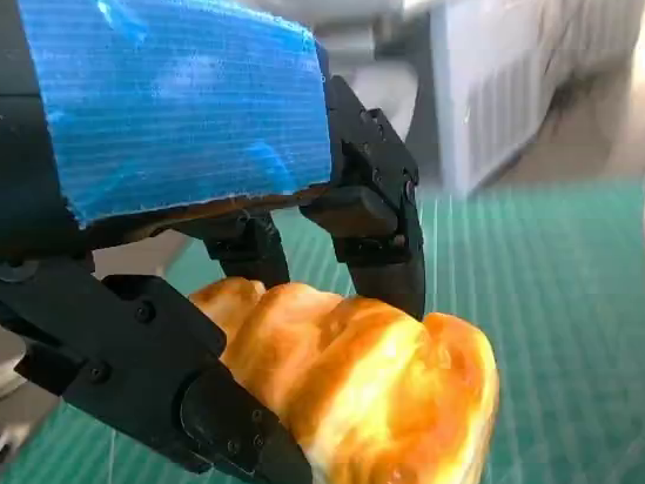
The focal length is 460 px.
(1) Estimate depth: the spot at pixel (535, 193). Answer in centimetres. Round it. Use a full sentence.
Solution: Seen from the camera, the spot at pixel (535, 193) lies at a depth of 31 centimeters.
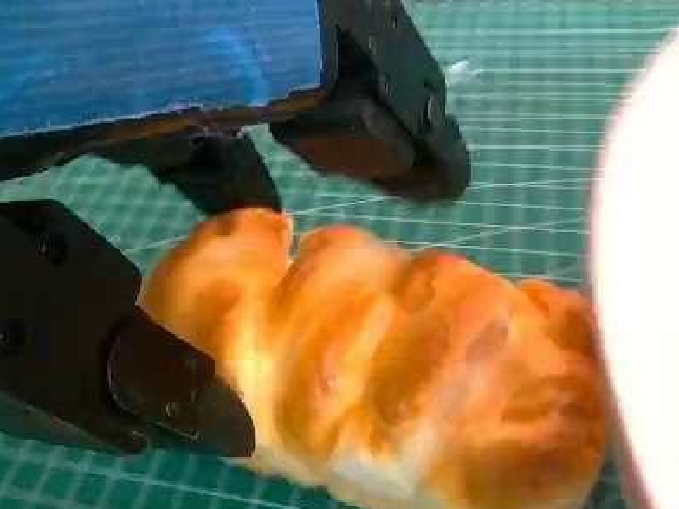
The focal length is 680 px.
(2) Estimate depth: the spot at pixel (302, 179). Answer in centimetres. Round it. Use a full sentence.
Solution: Seen from the camera, the spot at pixel (302, 179) lies at a depth of 25 centimeters.
